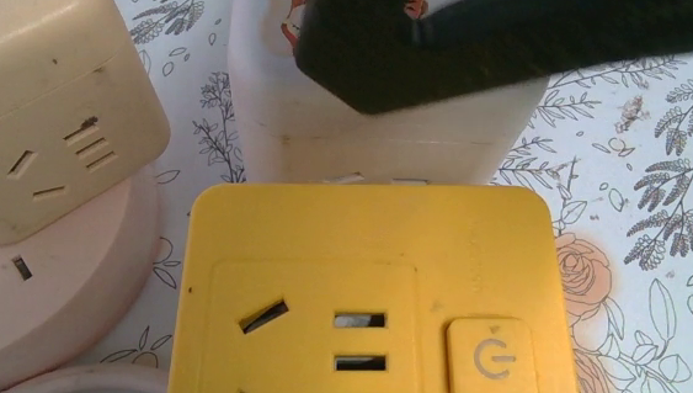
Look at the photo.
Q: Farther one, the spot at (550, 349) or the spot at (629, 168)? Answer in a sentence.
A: The spot at (629, 168) is further away.
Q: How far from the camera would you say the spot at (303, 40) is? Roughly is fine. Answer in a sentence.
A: I'd say 70 mm.
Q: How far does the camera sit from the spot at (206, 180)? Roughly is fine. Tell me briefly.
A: Around 186 mm.
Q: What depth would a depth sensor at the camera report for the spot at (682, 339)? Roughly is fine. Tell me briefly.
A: Roughly 163 mm from the viewpoint.
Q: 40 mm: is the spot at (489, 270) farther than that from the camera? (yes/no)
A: yes
